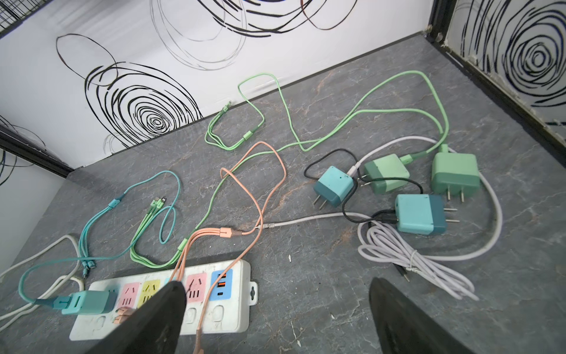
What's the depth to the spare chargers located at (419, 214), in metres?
0.227
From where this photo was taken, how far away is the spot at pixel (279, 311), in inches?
10.0
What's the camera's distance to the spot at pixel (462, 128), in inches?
11.4
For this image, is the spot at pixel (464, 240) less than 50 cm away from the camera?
yes
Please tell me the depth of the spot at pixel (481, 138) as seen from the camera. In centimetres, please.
27.2
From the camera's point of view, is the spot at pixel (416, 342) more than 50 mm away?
yes
